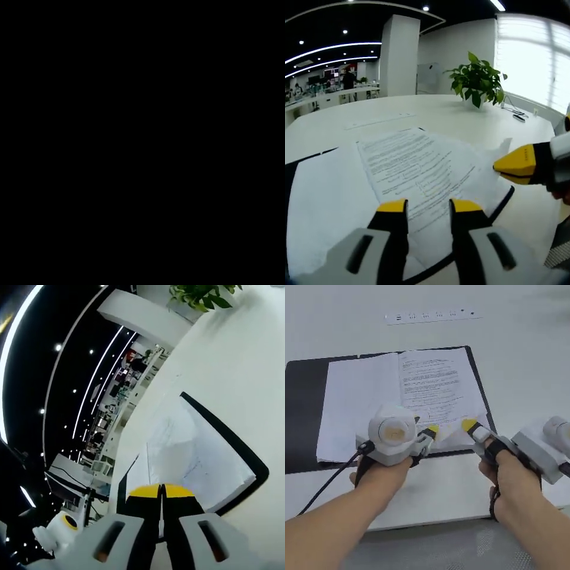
Determine whether the printed page at (202, 457) is positioned farther from the camera than the spot at pixel (113, 361). Answer yes or no.
No.
Could you tell me how far apart the printed page at (202, 457) and the spot at pixel (226, 433) really are?
0.05 m.
Give me the depth of the spot at pixel (108, 476).
3.30 m.
What depth would a depth sensor at the camera report for the spot at pixel (115, 379)?
4.94 m.
I need to know which of the spot at pixel (258, 468) and the spot at pixel (104, 480) is farther from the camera.
The spot at pixel (104, 480).
Give an estimate of the distance between the spot at pixel (258, 468) and the spot at pixel (104, 480).
3.81 m.
The spot at pixel (103, 460) and the spot at pixel (226, 433): which of them is farther from the lens?
The spot at pixel (103, 460).
